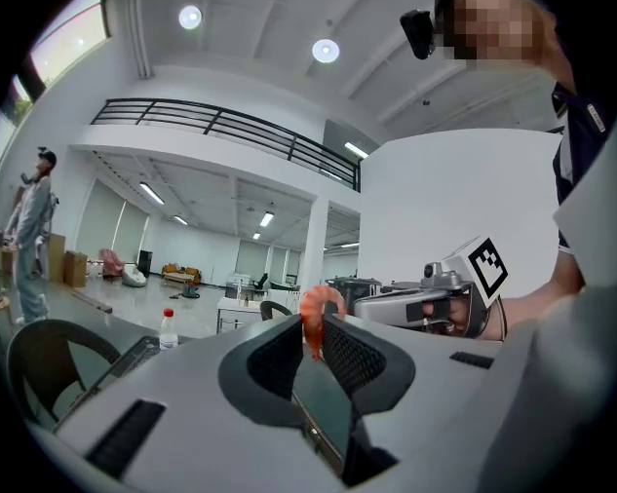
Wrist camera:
Out of point <277, 131> and point <409, 167>, the one further from the camera is point <277, 131>.
The segment joining point <404, 191> and point <292, 111> has a length of 9.5 ft.
From where the picture was taken, point <292, 111> is about 8.5 ft away.
From where the picture was taken, point <215, 292> is about 16.0 ft away.
